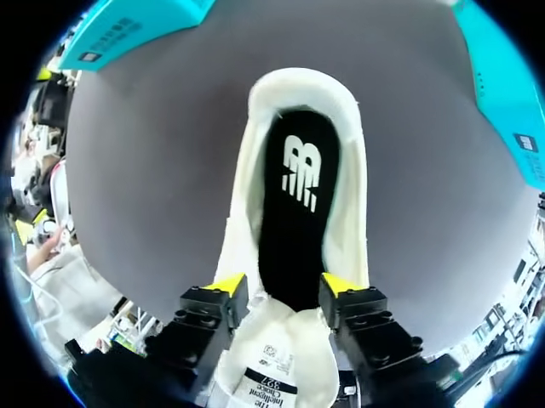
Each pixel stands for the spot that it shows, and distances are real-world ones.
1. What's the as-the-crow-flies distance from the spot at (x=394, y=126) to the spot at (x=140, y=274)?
50.3 centimeters.
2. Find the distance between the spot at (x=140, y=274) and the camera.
27.6 centimeters.
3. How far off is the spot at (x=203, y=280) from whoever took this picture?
24.4 centimeters.
